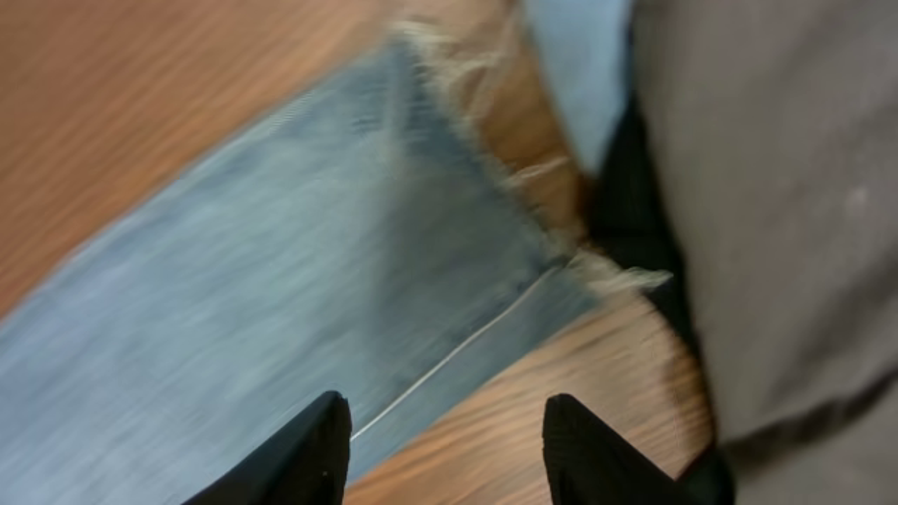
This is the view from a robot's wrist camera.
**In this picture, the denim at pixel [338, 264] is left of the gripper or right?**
Left.

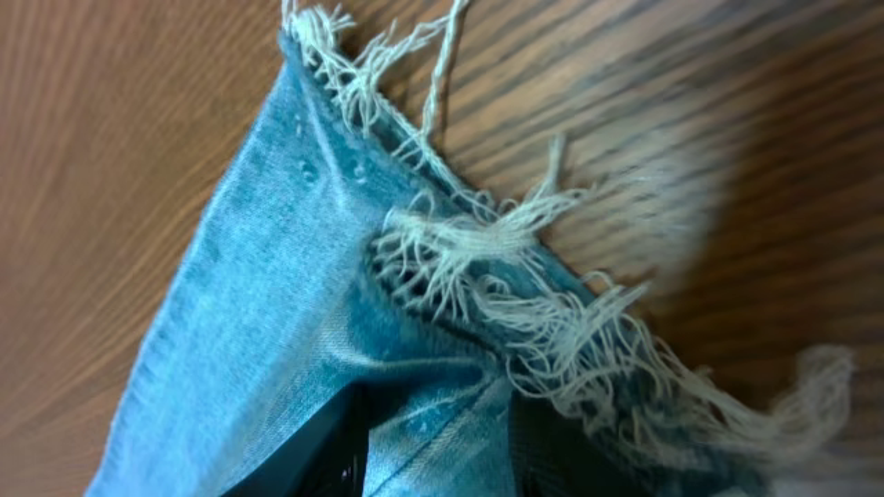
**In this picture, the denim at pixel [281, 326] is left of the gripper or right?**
Left.

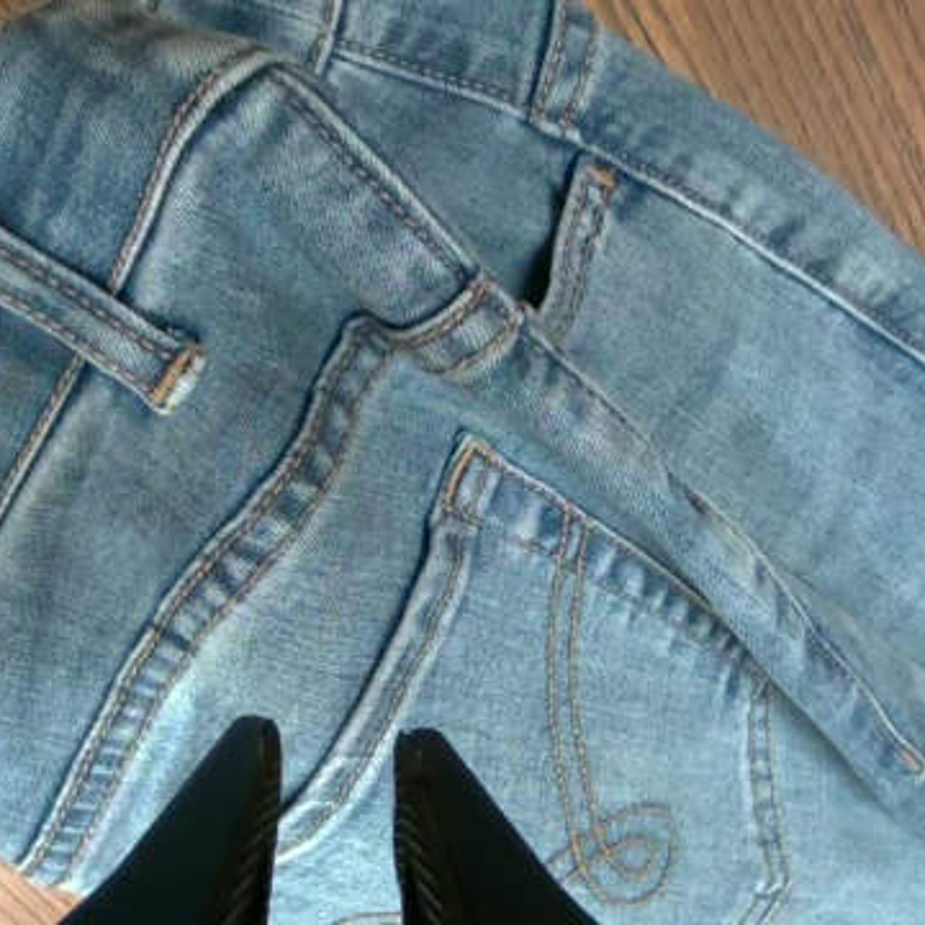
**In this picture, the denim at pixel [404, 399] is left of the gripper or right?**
Right.

